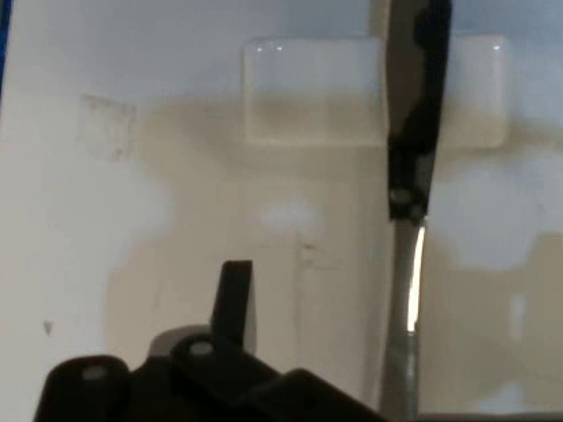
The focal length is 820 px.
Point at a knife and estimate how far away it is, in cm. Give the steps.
Location: (420, 17)
Edges: (388, 113), (438, 117)
Apparent size = √((438 − 388)² + (117 − 113)²) = 50 px
True size ≈ 1.4 cm
Depth = focal length × true size ÷ apparent size = 820 × 1.4 ÷ 50 = 23.0 cm
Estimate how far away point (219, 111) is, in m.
0.26
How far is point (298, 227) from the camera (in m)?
0.26
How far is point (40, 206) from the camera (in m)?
0.27
